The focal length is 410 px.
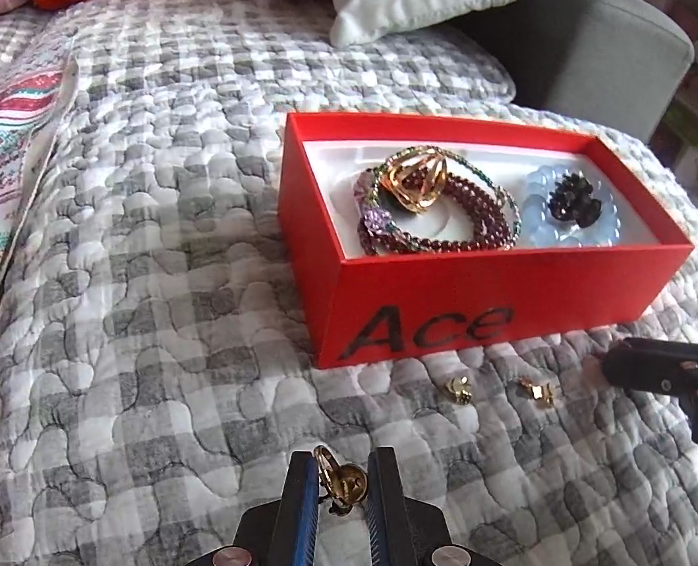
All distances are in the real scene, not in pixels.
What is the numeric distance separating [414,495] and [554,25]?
1.513 ft

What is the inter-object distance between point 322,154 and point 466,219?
0.224 feet

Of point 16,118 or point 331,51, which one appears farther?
point 331,51

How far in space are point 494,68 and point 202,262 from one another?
42.6 centimetres

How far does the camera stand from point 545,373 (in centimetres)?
19.9

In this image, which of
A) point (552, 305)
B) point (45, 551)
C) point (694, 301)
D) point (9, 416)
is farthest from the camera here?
point (694, 301)

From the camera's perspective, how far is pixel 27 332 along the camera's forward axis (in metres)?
0.175

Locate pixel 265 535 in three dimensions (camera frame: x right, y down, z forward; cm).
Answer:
(-1.6, 4.8, 8.3)

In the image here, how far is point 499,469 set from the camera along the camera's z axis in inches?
6.43

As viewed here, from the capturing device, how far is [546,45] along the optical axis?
427mm

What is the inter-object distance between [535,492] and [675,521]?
2.92 inches

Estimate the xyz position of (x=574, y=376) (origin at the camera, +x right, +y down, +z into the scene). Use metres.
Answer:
(0.102, 0.041, 0.200)

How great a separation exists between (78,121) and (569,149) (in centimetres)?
31.7

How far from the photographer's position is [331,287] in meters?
0.153

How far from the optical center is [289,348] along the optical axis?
0.608 feet

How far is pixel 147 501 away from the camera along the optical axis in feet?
0.440

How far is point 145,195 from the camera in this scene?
23.4cm

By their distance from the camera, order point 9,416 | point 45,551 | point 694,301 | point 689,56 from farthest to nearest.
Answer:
point 689,56
point 694,301
point 9,416
point 45,551

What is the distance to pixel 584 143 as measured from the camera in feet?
0.820

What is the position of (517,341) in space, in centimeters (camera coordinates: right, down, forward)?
(7.6, 2.6, 20.8)

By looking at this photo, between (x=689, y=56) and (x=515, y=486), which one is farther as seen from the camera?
(x=689, y=56)

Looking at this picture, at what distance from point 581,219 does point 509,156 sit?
0.174 ft

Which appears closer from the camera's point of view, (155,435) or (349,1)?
(155,435)
